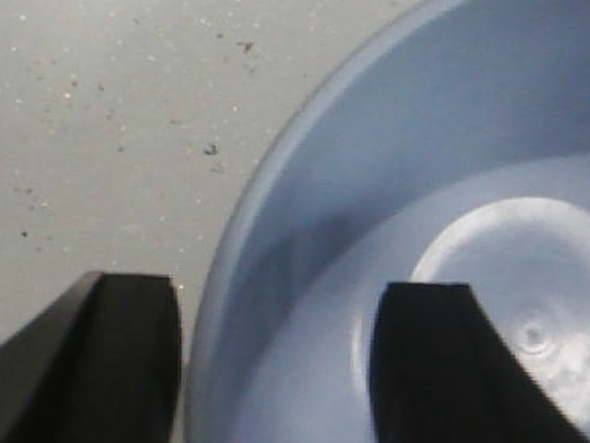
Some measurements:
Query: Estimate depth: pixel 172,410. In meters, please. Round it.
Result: 0.11 m
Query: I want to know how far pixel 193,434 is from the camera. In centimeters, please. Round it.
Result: 11 cm
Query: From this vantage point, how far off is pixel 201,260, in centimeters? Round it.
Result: 16 cm
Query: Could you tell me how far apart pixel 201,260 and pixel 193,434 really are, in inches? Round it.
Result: 2 in
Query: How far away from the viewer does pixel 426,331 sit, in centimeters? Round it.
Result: 10 cm
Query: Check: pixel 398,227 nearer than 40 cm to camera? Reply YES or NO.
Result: YES
